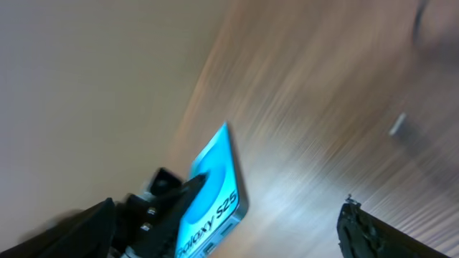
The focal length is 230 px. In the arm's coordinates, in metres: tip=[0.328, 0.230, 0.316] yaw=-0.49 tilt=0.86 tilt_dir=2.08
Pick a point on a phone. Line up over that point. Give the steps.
Phone: at (216, 212)
Going straight down, the gripper lands at: (390, 153)
Error right in the picture ≈ -0.049 m
Error up in the picture ≈ -0.021 m
Picture right, in the arm's axes = (cos(yaw), sin(yaw)) = (cos(-0.49), sin(-0.49)) = (0.882, -0.471)
Picture up, in the arm's axes = (-sin(yaw), cos(yaw)) = (0.471, 0.882)
Move = error right · picture right + error up · picture up = -0.049 · (0.882, -0.471) + (-0.021) · (0.471, 0.882) = (-0.053, 0.005) m
New position = tip + move = (0.328, 0.230) + (-0.053, 0.005) = (0.275, 0.235) m
Length of the move = √((-0.053)² + 0.005²) = 0.053 m
Lined up before moving (within 0.02 m)? 0.053 ≥ 0.02, so no
